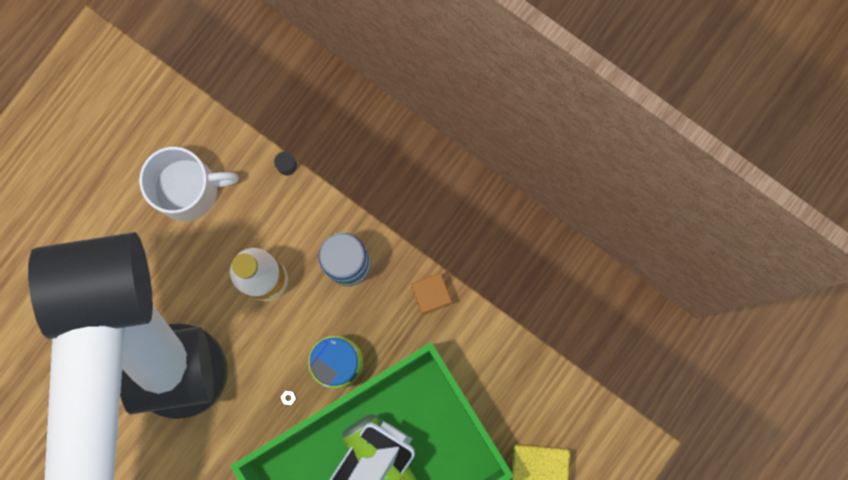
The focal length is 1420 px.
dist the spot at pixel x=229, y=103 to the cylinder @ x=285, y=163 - 0.85 meters
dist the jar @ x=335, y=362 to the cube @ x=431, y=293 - 0.17 meters
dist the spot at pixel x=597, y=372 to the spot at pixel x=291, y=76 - 0.81 meters
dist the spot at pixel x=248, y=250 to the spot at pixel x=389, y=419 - 0.31 meters
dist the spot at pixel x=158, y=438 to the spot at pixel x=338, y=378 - 0.28 meters
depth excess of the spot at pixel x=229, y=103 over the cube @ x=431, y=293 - 0.84 meters
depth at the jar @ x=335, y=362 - 1.84 meters
